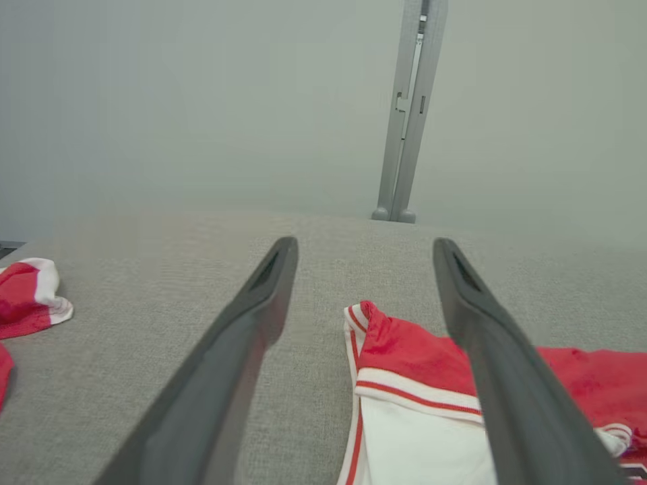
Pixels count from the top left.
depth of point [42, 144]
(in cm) approximately 75.9 cm
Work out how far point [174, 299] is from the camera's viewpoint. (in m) approximately 0.305 m
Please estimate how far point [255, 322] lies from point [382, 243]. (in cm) approximately 33.6 cm
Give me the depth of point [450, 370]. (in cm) approximately 22.1 cm
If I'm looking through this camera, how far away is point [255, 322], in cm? approximately 7.7 cm
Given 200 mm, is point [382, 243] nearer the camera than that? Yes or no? no
